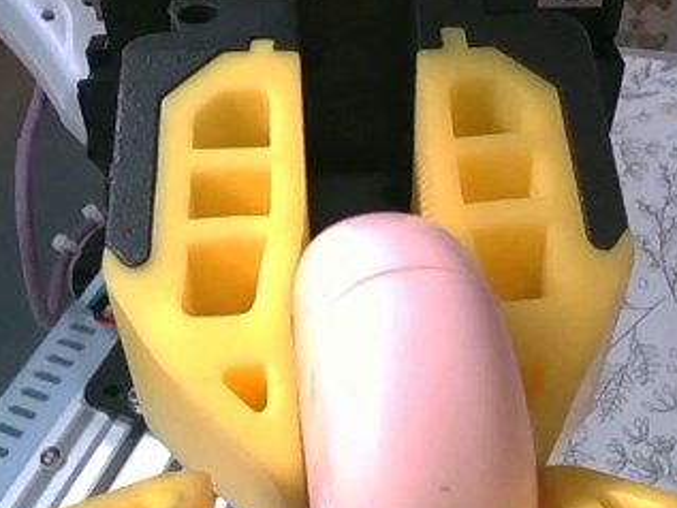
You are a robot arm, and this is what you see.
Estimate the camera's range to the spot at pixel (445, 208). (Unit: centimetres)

Estimated at 10.9 cm.

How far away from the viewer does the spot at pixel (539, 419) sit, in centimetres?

10.0 cm from the camera.

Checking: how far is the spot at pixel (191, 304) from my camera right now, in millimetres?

106 mm or so.

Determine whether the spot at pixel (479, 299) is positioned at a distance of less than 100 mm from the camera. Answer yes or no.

Yes.

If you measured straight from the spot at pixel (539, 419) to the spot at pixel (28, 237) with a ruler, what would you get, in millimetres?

346 mm or so.

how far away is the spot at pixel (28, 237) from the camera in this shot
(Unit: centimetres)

About 40.0 cm.

